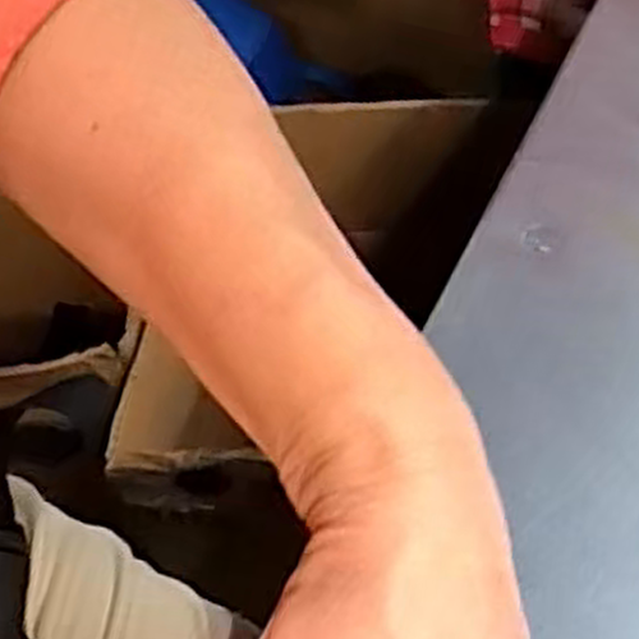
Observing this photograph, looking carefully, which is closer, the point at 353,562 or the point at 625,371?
the point at 353,562

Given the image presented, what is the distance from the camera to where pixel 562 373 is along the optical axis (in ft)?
1.28

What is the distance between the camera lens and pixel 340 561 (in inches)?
7.76

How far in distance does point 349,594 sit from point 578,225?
0.919 ft

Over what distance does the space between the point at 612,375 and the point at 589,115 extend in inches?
5.98

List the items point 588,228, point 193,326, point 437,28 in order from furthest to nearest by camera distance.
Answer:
point 437,28 → point 588,228 → point 193,326

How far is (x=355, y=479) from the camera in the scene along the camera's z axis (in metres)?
0.20

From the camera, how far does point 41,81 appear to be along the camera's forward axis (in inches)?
9.94

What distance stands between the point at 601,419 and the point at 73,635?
21.6cm

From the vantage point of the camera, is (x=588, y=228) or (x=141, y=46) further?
(x=588, y=228)

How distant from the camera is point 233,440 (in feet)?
2.10

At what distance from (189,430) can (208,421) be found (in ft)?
0.04

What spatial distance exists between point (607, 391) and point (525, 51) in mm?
563

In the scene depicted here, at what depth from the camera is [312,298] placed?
220mm

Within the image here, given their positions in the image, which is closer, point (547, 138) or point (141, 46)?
point (141, 46)

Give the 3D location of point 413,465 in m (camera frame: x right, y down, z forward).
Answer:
(0.019, 0.030, 0.201)

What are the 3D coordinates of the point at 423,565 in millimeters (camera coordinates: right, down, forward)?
(21, 49, 194)

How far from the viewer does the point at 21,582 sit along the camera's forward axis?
1.268 ft

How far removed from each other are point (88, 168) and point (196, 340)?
1.97 inches

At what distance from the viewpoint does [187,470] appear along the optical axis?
643mm

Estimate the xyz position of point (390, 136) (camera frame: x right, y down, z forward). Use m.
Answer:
(0.060, -0.154, 0.828)

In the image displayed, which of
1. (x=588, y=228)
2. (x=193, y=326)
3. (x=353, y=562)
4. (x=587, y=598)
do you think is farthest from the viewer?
(x=588, y=228)

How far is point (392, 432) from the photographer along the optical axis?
0.20 metres
